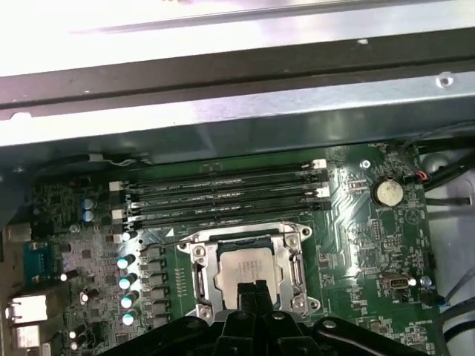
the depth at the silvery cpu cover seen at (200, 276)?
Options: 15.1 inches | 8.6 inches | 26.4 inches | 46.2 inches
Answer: 8.6 inches
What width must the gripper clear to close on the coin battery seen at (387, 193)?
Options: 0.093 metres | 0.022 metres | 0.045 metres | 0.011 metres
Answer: 0.022 metres
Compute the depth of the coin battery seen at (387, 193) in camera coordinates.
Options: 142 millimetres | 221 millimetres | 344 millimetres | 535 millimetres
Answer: 221 millimetres
